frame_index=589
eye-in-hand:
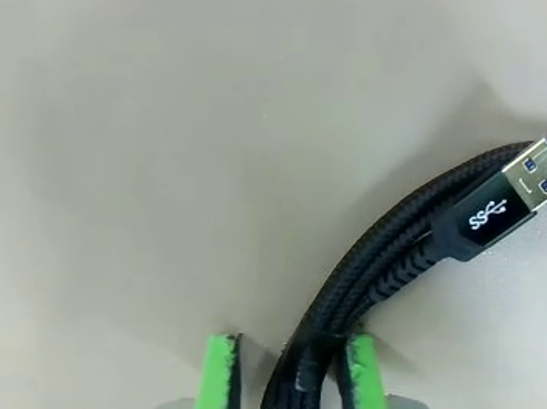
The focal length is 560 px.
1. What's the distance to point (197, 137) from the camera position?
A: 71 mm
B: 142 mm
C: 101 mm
B
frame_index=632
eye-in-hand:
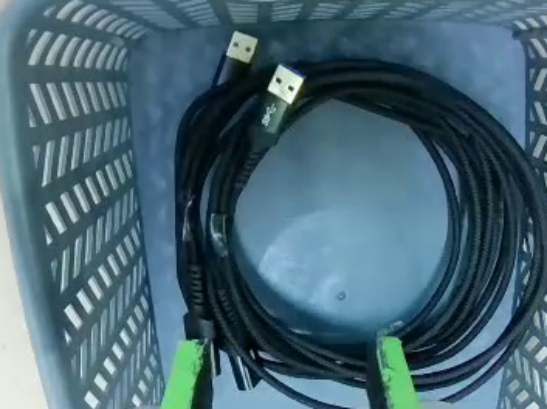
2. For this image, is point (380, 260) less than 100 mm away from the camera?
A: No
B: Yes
A
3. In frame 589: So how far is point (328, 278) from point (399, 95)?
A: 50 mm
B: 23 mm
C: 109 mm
A
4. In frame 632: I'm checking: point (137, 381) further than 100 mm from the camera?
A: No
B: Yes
B
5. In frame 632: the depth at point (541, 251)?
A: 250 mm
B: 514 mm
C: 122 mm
A
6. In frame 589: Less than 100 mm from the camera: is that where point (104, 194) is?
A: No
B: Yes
A
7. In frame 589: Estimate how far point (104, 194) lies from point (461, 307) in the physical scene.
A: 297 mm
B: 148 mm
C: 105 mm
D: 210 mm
C
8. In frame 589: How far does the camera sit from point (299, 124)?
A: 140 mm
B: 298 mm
A
